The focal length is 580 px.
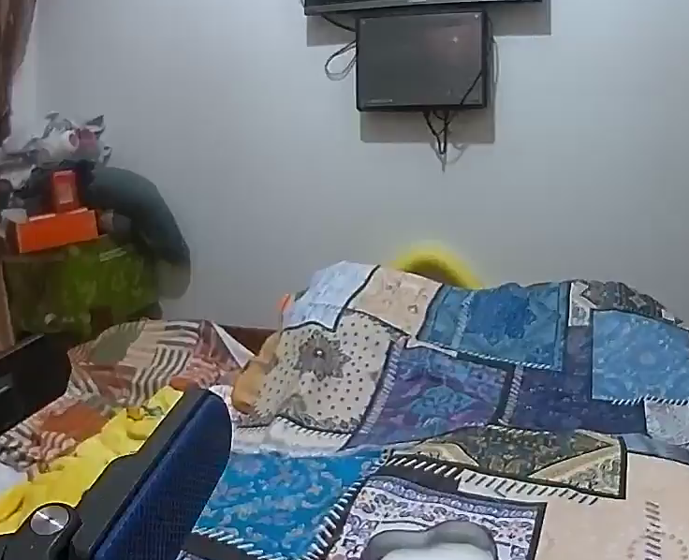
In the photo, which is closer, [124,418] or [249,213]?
[124,418]

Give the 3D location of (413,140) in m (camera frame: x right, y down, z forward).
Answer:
(0.204, -0.427, 1.725)

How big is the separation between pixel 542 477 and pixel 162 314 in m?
1.931

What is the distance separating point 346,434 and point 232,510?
298 millimetres

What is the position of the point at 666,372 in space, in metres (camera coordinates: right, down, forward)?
(0.510, 0.159, 0.823)

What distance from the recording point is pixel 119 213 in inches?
73.33

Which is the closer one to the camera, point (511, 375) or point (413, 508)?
point (413, 508)

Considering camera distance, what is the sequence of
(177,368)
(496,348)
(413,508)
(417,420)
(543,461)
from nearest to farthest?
(413,508) → (543,461) → (417,420) → (496,348) → (177,368)

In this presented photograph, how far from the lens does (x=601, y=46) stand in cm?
145.5

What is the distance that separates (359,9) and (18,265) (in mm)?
1418

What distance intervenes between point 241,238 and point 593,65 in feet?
4.233

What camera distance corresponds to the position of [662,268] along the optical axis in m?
1.568

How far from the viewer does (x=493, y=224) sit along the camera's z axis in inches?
67.42

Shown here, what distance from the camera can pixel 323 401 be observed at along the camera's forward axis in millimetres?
869

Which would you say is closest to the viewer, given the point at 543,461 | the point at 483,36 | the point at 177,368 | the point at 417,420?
the point at 543,461

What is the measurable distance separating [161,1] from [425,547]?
207.1 centimetres

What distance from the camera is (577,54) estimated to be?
1.488m

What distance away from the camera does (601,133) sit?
5.003 ft

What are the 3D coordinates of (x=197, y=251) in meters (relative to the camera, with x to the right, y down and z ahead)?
(-0.547, -0.097, 2.089)

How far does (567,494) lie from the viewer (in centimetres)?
49.5

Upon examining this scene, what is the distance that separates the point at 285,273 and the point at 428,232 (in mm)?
522

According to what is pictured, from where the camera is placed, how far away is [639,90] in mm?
1449

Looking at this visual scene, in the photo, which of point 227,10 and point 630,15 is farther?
point 227,10
